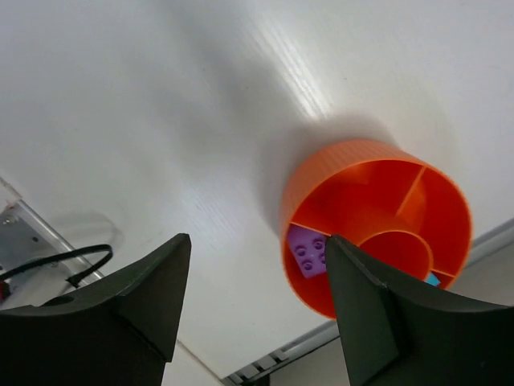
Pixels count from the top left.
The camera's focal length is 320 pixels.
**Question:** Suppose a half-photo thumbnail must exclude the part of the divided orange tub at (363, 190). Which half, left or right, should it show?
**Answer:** left

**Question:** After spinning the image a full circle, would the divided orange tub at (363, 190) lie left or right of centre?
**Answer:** right

